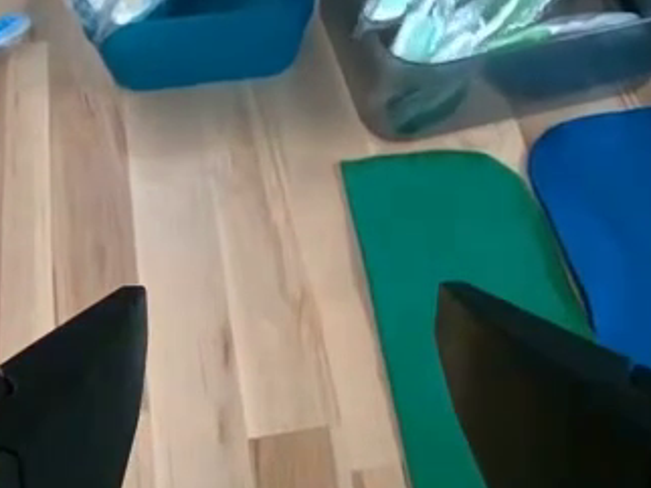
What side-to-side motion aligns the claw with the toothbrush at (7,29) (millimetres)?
Left: 156 mm
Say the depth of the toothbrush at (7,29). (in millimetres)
About 403 mm
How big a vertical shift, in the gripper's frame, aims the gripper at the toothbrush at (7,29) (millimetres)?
Up: 9 mm
